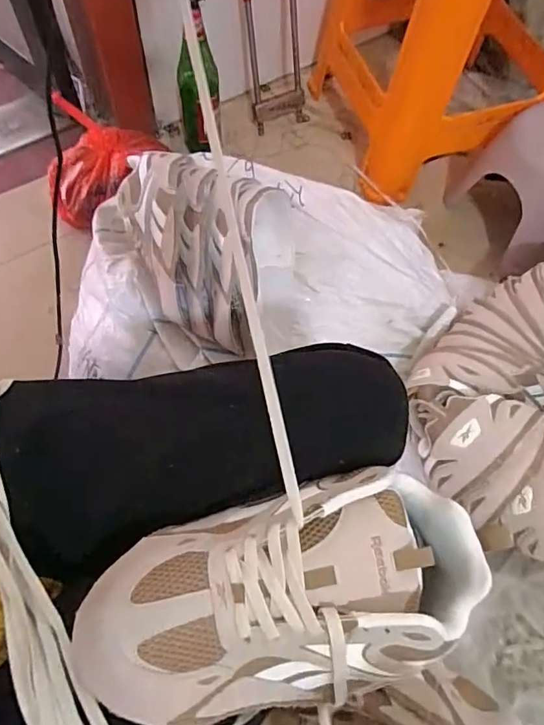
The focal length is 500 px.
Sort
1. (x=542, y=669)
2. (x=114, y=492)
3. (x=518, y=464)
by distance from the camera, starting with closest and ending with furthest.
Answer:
(x=114, y=492) < (x=518, y=464) < (x=542, y=669)

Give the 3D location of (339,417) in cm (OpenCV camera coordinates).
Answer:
(5.0, 4.1, 37.5)

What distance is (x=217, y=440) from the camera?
355 millimetres

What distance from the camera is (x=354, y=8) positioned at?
1007 mm

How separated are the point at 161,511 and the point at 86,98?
0.878 meters

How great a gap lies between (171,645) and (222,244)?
0.467m

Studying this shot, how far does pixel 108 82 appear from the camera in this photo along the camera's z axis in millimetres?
871

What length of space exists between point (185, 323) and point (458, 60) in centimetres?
59.9

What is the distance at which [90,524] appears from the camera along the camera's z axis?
354mm

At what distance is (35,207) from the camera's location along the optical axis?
0.839m

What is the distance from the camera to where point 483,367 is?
661 mm

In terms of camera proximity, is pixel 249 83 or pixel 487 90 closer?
pixel 249 83

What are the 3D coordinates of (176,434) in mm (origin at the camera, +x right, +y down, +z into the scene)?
(-68, 51, 356)

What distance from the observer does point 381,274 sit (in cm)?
77.7

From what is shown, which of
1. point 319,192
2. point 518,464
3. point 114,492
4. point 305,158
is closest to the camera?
point 114,492

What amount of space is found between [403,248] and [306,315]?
0.685 ft

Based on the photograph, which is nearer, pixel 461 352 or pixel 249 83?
pixel 461 352

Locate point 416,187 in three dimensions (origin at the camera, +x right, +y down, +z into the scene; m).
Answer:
(0.280, -0.339, 0.976)

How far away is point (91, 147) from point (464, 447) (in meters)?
0.724

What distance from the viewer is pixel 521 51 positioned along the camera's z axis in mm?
1034

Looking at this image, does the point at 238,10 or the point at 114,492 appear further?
the point at 238,10

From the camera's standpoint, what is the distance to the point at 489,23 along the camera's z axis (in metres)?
0.991

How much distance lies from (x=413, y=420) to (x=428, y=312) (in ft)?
0.594
